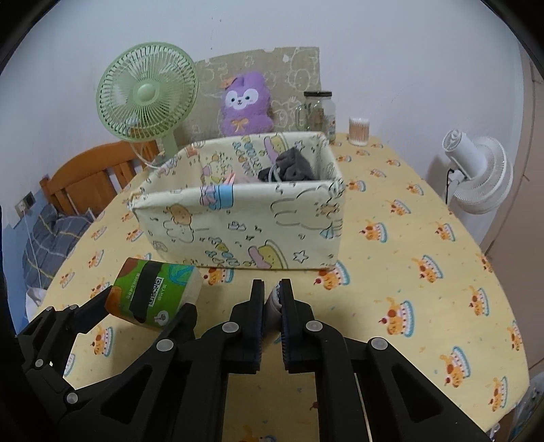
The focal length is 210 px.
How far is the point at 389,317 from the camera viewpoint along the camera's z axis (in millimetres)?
154

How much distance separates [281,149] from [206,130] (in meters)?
0.442

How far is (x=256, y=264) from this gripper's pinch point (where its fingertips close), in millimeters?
74

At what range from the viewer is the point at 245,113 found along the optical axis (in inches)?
18.13

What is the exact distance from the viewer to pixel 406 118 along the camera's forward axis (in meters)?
0.502

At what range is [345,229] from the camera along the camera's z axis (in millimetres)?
246

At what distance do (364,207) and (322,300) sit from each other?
0.160 metres

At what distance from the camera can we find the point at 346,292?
18.2 centimetres

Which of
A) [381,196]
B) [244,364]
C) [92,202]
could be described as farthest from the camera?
[92,202]

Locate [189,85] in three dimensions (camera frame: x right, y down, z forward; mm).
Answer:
(-164, -298, 323)

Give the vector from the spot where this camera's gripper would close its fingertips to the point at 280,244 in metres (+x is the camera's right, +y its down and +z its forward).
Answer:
(0.007, -0.027, 0.053)

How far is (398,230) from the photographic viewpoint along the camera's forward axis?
0.234m

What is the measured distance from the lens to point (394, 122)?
1.706 ft

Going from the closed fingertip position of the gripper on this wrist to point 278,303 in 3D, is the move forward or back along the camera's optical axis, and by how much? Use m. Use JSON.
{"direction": "back", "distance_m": 0.025}

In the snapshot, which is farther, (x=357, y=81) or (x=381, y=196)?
(x=357, y=81)

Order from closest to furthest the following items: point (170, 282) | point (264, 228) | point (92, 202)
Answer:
1. point (170, 282)
2. point (264, 228)
3. point (92, 202)

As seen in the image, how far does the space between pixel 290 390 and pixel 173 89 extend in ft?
1.578

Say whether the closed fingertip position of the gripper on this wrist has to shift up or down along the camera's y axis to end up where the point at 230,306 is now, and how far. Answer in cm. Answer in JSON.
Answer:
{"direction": "down", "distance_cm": 3.2}

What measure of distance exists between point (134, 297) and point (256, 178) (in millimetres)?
228

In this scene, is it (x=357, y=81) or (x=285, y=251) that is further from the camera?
(x=357, y=81)

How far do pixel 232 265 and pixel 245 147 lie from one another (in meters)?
0.163

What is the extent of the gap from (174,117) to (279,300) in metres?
0.423

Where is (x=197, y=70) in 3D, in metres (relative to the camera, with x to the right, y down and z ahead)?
(-0.216, -0.481, 0.454)

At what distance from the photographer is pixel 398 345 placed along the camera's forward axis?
133 millimetres

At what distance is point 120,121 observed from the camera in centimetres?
28.5

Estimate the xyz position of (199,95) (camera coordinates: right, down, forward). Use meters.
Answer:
(-0.215, -0.418, 0.508)

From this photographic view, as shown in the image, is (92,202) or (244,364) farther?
(92,202)
